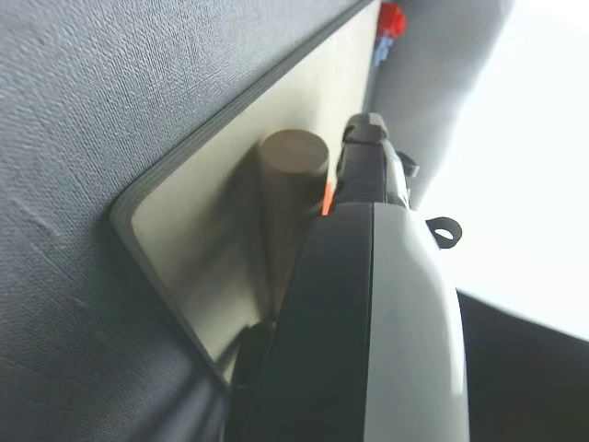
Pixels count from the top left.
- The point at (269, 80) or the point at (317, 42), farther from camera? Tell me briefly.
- The point at (317, 42) is further.
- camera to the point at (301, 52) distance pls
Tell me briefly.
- It's 13.4 cm away.
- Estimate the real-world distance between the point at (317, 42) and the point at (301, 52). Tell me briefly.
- Best guess: 1.4 cm.
